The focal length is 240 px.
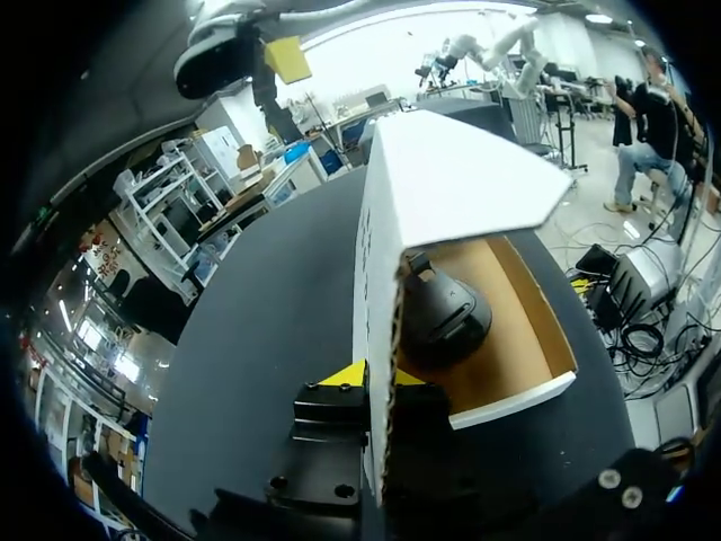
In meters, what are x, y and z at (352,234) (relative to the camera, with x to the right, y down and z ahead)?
(-0.030, -0.070, 0.377)

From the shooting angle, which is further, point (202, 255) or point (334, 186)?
point (202, 255)

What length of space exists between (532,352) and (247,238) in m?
0.730

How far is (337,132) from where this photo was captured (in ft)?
11.644

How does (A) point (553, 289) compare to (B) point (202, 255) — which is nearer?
(A) point (553, 289)

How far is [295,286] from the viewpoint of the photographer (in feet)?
1.133

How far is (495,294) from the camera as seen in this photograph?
19.8 cm

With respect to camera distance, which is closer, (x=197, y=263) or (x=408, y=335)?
(x=408, y=335)

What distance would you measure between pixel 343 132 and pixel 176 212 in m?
2.942

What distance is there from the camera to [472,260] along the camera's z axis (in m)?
0.237

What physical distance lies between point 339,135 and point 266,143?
5.024 ft

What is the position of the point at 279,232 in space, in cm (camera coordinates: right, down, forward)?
(-22.1, -11.2, 54.2)

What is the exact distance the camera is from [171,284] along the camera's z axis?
88.91 inches

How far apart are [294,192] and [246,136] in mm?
1626

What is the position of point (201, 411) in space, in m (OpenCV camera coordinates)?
(-0.251, 0.197, 0.242)

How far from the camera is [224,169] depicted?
9.528 feet

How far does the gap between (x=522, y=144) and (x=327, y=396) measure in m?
1.925

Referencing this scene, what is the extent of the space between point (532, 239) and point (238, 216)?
150.3cm

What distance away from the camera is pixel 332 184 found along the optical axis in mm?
629

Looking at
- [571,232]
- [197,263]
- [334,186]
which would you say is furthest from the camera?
[197,263]

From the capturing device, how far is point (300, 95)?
132.28 inches

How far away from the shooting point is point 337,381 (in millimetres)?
89

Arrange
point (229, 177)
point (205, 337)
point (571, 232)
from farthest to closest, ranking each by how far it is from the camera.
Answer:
point (229, 177) > point (571, 232) > point (205, 337)
